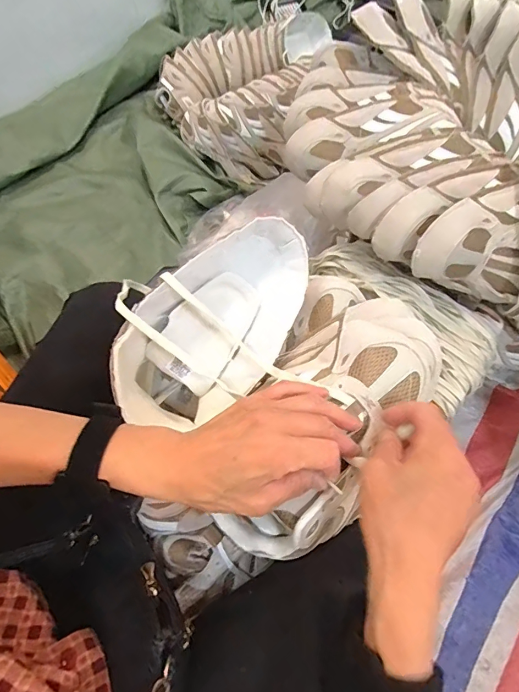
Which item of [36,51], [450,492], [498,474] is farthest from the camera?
[36,51]

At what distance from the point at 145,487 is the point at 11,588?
15.9cm

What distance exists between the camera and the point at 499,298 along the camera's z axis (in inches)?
20.19

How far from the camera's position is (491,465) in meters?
0.799

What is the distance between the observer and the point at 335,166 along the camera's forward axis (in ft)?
1.771

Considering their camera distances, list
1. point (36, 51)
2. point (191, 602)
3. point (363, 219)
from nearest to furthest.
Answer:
point (191, 602)
point (363, 219)
point (36, 51)

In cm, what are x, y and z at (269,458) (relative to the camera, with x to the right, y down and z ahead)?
(0.6, 7.2, 26.9)

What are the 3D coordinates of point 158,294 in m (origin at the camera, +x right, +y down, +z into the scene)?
(-0.093, -0.048, 0.383)

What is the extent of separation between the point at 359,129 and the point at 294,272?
0.261 m

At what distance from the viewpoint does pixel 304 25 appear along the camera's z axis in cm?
114.0

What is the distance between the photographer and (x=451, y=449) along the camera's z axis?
269 millimetres

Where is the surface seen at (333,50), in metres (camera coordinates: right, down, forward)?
(0.114, -0.456, 0.646)

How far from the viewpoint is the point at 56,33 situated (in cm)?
109.0

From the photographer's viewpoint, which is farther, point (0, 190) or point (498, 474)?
point (0, 190)

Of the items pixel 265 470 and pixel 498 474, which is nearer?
pixel 265 470

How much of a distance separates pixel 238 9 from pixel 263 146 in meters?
0.553

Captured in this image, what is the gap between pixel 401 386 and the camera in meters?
0.351

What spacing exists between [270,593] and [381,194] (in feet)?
1.376

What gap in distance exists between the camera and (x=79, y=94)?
40.76 inches

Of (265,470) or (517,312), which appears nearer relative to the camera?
(265,470)

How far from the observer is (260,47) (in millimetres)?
1040

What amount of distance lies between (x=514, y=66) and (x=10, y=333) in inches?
36.91

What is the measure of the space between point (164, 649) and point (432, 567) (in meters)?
0.191
